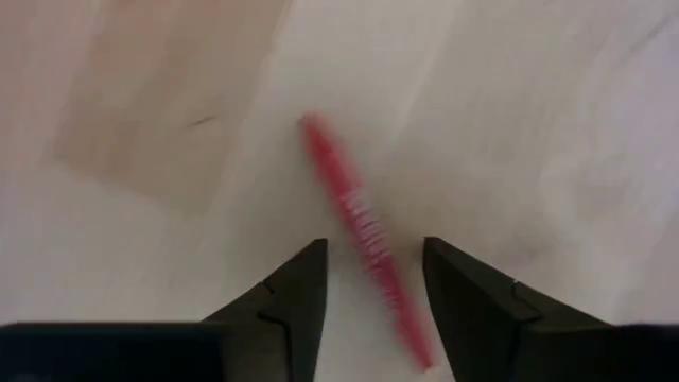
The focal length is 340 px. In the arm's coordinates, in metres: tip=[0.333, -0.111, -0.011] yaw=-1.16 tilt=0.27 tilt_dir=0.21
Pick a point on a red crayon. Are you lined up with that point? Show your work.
Red crayon: pixel (337, 174)
Going straight down, the gripper lands at: (373, 250)
Error right in the image: about -0.012 m
Error up in the image: about 0.024 m
Image right, in the arm's axes = (cos(yaw), sin(yaw)) = (cos(-1.16), sin(-1.16)) = (0.399, -0.917)
Image up, in the arm's axes = (-sin(yaw), cos(yaw)) = (0.917, 0.399)
Move = error right * image right + error up * image up = -0.012 * (0.399, -0.917) + 0.024 * (0.917, 0.399) = (0.017, 0.021) m
New position = tip + move = (0.333, -0.111) + (0.017, 0.021) = (0.350, -0.090) m
Length of the move = sqrt(0.017^2 + 0.021^2) = 0.027 m
Lined up (within 0.02 m)? 0.027 >= 0.02, so no
